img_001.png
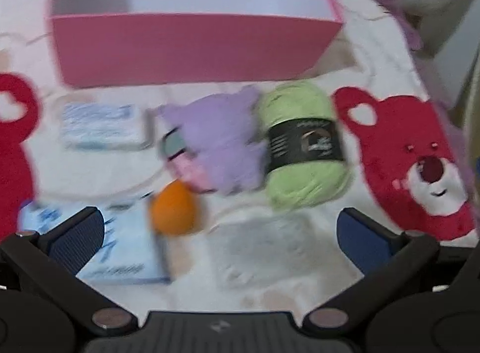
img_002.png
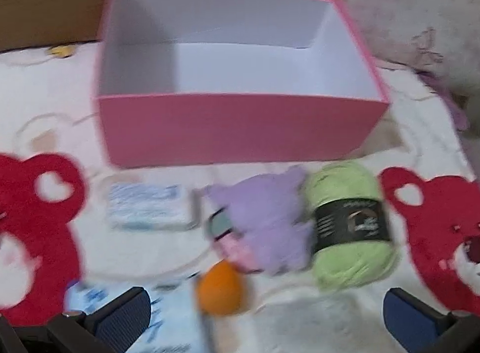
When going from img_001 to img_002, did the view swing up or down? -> Up
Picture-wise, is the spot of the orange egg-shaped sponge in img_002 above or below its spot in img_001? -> Below
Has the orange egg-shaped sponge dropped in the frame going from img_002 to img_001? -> No
